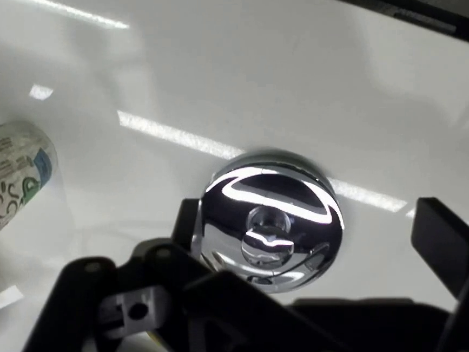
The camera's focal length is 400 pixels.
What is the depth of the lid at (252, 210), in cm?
33.7
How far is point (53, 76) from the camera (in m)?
0.33
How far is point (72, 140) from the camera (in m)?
0.35
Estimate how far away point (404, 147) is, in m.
0.32
